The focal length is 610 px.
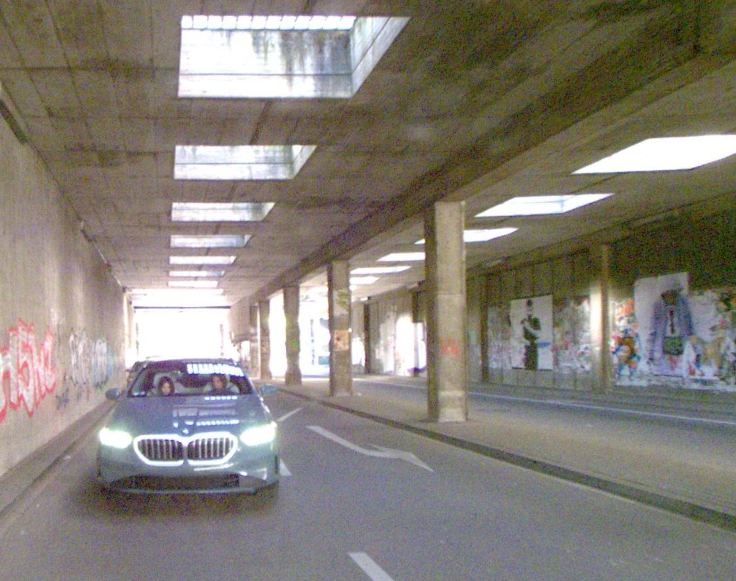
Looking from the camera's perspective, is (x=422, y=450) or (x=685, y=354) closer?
(x=422, y=450)

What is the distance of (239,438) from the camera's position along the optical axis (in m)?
5.74

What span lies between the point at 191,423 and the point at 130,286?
24288 mm

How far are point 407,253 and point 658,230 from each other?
21.9ft

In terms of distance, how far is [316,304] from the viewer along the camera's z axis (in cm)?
4633

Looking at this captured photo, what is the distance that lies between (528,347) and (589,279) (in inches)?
153

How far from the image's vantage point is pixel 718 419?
53.0ft

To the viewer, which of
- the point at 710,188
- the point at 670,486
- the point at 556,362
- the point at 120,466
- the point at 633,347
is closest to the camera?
the point at 120,466

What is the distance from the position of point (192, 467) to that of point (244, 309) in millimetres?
33674

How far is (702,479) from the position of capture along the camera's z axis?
26.8 feet

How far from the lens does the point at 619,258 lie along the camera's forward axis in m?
21.3

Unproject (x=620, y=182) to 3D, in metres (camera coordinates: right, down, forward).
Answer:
(4.57, -2.03, 14.75)

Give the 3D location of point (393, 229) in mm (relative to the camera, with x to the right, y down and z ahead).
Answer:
(294, -1272, 14282)

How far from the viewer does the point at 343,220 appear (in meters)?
15.8

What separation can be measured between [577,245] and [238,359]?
24.6 m

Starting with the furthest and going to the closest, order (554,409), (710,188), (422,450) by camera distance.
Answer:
1. (554,409)
2. (710,188)
3. (422,450)

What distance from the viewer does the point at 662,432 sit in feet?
44.2

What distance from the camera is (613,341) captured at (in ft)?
70.5

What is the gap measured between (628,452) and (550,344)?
46.1ft

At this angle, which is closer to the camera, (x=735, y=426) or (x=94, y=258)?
(x=735, y=426)

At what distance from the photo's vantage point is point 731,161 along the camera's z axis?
14.0m

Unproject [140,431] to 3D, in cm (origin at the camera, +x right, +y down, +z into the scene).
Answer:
(-226, 139, 562)

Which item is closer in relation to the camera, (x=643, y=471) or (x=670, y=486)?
(x=670, y=486)
